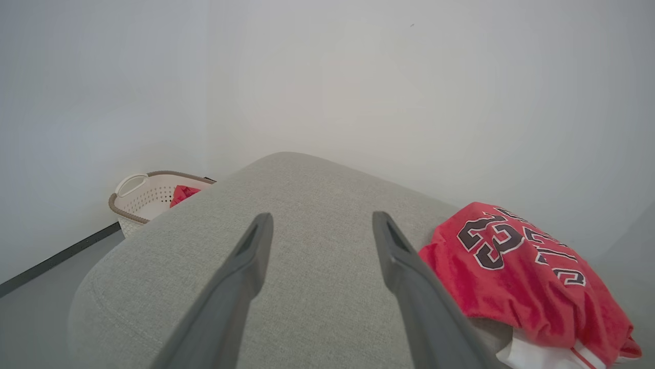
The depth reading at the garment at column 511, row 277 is 0.279 meters.
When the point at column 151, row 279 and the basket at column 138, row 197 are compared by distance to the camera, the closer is the point at column 151, row 279.
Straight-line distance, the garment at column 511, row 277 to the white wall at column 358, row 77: 0.608 meters.
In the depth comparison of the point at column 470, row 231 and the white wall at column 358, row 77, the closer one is the point at column 470, row 231.
